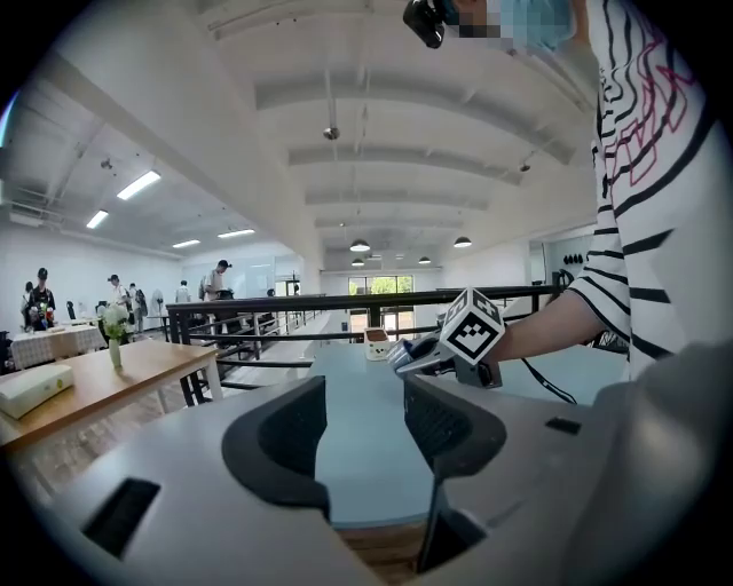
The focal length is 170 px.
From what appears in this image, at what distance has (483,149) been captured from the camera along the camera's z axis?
2.612 metres

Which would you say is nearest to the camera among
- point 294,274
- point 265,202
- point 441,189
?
point 265,202

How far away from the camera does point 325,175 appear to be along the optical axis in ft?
12.015

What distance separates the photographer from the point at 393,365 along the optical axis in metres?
0.321

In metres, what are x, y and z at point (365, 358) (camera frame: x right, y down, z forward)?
(-0.006, 0.277, 0.696)

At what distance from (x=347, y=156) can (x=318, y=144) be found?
62.1 centimetres

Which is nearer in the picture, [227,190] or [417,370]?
[417,370]

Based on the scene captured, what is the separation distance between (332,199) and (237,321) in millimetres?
3999

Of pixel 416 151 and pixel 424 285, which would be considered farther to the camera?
pixel 424 285

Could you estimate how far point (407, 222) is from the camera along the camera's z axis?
222.32 inches

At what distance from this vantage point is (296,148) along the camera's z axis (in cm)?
267.1

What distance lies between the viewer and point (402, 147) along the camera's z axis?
2903 mm

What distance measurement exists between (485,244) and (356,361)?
20.106ft

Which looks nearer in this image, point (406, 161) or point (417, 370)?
point (417, 370)

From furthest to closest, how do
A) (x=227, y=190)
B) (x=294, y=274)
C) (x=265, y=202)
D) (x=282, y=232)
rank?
(x=294, y=274) > (x=282, y=232) > (x=265, y=202) > (x=227, y=190)

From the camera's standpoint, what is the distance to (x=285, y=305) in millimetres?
951

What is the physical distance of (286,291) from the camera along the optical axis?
512.6 cm

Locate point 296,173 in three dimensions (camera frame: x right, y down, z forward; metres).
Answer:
(-1.659, -2.789, 3.403)

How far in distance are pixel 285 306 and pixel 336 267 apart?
235.14 inches

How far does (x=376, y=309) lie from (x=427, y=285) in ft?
19.341

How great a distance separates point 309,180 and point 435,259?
16.851 feet

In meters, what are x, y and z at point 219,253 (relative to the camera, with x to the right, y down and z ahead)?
(-4.879, -1.297, 4.624)

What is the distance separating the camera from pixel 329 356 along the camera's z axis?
722 mm
